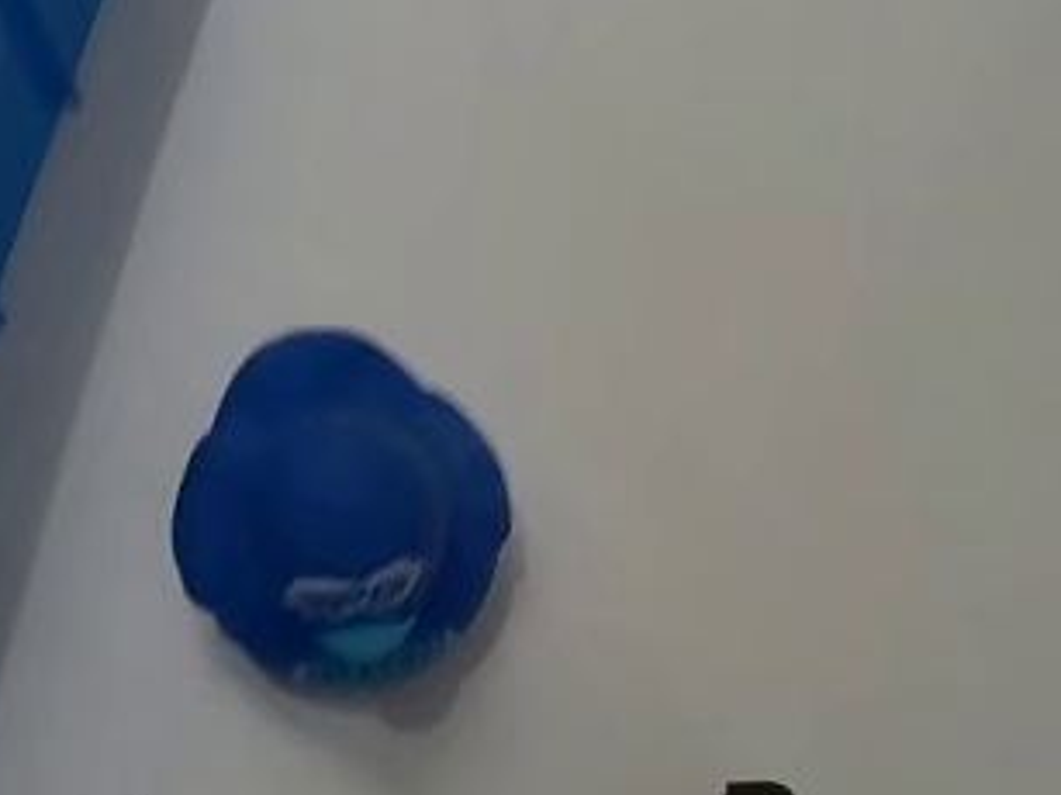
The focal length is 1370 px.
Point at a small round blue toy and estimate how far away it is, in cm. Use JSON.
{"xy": [340, 523], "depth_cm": 16.6}
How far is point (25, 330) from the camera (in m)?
0.229
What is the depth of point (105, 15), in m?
0.259
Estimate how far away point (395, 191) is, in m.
0.239
